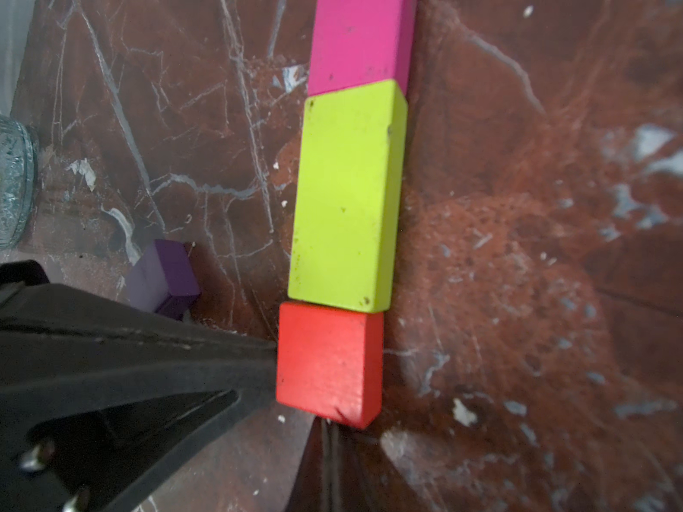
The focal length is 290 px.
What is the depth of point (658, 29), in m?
0.063
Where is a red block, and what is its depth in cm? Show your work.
Pixel: (330, 348)
Endpoints: (277, 363), (382, 367)
Span in the image = sqrt((382 - 277)^2 + (367 - 363)^2) = 105 px
Physical span ≈ 3.2 cm
Distance = focal length * physical span / span in the image = 290 * 3.2 / 105 = 8.8 cm
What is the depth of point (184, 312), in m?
0.142
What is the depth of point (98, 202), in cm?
19.7
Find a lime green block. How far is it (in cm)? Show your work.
Pixel: (353, 120)
Endpoints: (297, 189), (399, 198)
Span in the image = sqrt((399 - 297)^2 + (198 - 189)^2) = 102 px
Physical span ≈ 3.1 cm
Distance = focal length * physical span / span in the image = 290 * 3.1 / 102 = 8.8 cm
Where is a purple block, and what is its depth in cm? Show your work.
Pixel: (163, 287)
Endpoints: (138, 261), (192, 301)
Span in the image = sqrt((192 - 138)^2 + (301 - 261)^2) = 67 px
Physical span ≈ 3.2 cm
Distance = focal length * physical span / span in the image = 290 * 3.2 / 67 = 13.9 cm
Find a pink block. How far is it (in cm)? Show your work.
Pixel: (361, 40)
Endpoints: (312, 47), (411, 47)
Span in the image = 411 - 312 = 99 px
Physical span ≈ 3.0 cm
Distance = focal length * physical span / span in the image = 290 * 3.0 / 99 = 8.8 cm
